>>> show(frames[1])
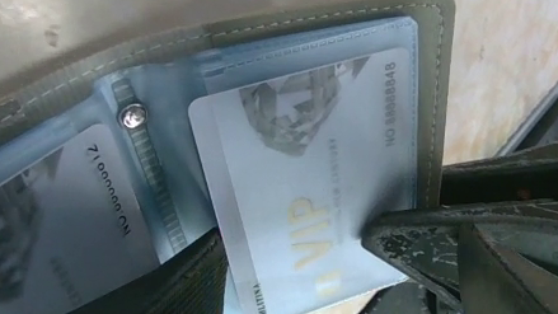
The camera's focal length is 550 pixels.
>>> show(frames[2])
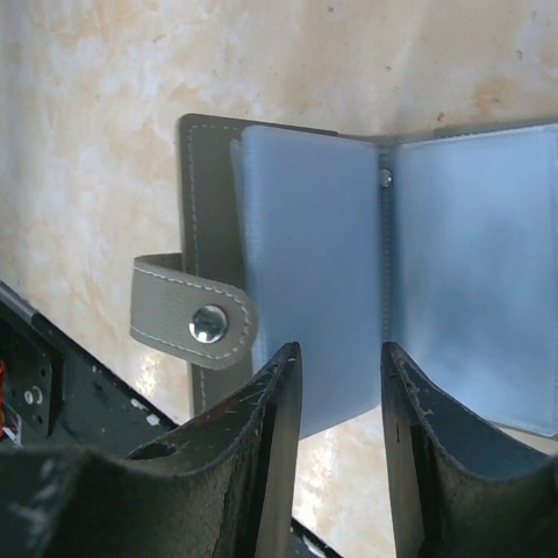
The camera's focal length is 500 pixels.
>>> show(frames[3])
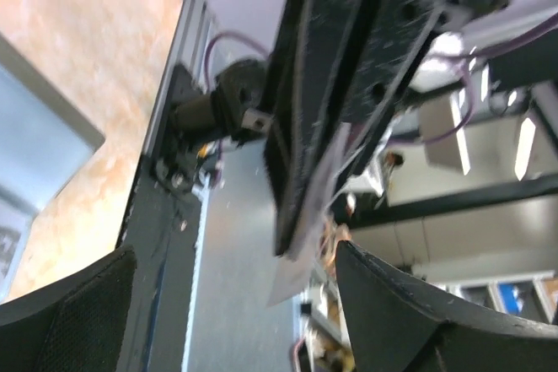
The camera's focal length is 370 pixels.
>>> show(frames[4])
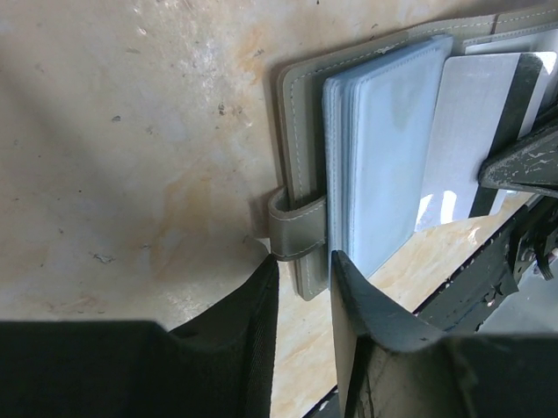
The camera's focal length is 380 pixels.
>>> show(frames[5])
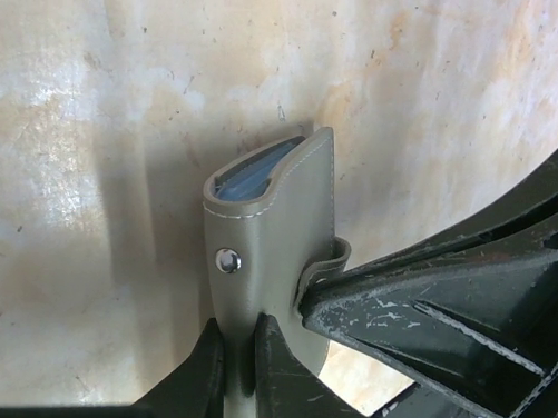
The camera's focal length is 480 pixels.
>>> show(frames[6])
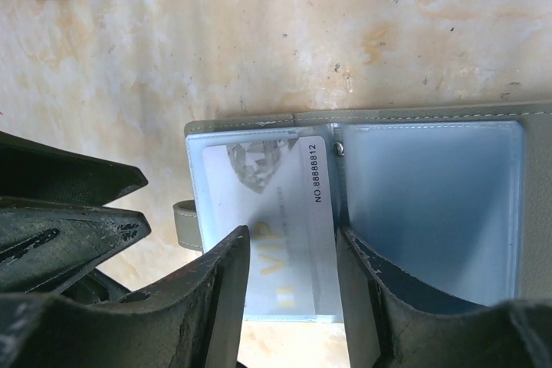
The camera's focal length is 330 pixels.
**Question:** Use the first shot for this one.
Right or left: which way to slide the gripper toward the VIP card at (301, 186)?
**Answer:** left

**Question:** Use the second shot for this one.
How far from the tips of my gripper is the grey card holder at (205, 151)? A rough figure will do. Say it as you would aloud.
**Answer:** seven centimetres

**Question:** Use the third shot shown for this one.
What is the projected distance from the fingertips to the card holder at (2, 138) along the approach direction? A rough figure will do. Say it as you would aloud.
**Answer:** nine centimetres

